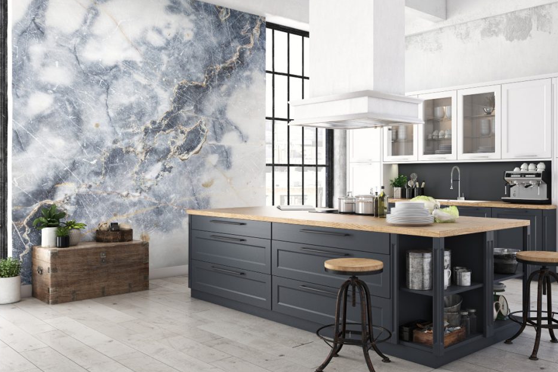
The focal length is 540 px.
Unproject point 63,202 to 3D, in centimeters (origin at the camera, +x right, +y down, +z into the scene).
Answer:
(-209, 16, 525)

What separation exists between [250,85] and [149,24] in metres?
1.45

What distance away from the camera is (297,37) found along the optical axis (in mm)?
7580

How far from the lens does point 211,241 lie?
477 centimetres

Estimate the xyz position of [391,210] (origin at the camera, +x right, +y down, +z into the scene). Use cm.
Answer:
(73, 16, 344)

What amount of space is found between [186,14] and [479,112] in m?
3.63

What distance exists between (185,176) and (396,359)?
139 inches

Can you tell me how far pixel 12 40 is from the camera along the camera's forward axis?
4.91 m

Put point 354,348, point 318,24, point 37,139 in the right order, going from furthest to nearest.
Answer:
point 37,139 > point 318,24 > point 354,348

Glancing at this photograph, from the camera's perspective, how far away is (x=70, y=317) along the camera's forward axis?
4288 millimetres

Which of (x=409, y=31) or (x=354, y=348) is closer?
(x=354, y=348)

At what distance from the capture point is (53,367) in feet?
10.4

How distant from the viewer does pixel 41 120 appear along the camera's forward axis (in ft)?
16.7

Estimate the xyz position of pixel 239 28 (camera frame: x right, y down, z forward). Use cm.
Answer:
(-48, -193, 657)

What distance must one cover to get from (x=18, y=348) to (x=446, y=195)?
5.43m

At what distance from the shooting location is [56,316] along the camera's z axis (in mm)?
4305

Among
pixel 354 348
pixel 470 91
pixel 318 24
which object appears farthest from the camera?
pixel 470 91

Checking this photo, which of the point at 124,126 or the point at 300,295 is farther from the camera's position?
the point at 124,126

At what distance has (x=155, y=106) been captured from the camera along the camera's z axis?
5.89 meters

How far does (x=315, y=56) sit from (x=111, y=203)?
8.80ft

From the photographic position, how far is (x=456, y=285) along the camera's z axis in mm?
3332

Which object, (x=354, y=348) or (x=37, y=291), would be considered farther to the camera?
(x=37, y=291)

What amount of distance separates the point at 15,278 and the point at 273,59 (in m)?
4.23
